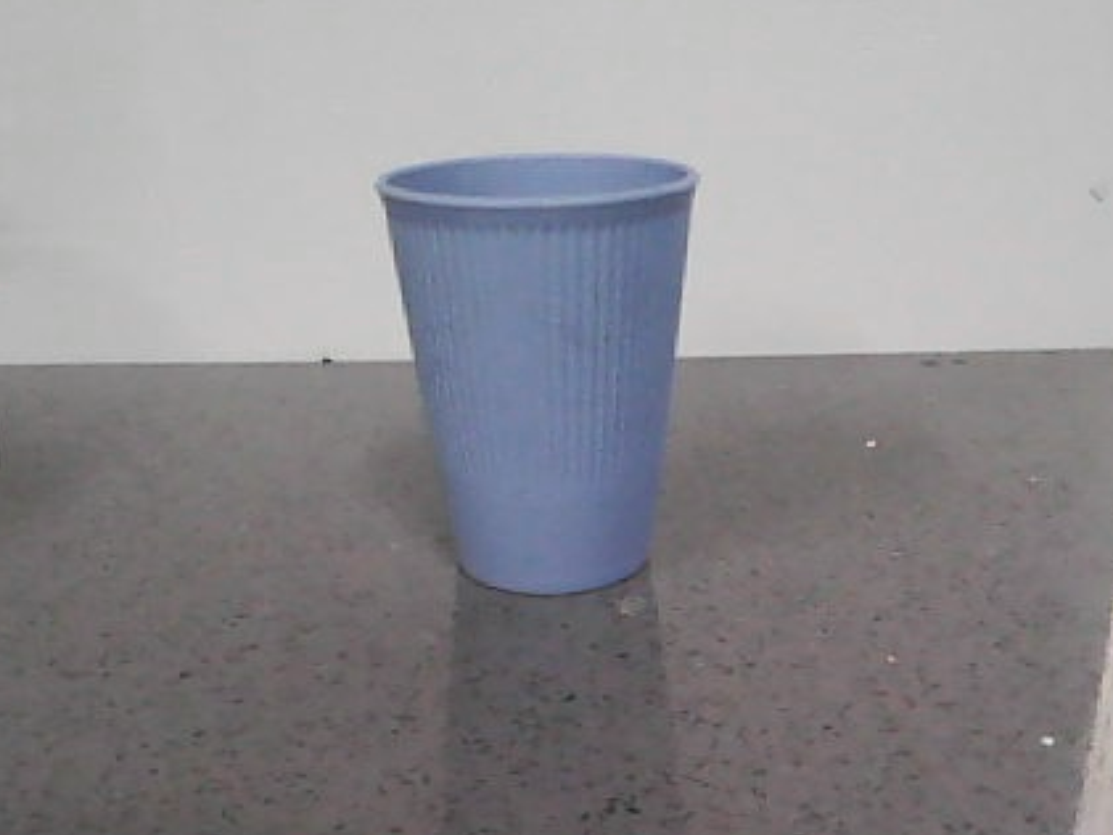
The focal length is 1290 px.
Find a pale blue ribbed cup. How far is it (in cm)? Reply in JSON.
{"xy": [540, 373], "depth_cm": 31.1}
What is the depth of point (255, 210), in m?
0.544
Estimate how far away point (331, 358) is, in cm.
57.3
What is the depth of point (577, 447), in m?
0.326
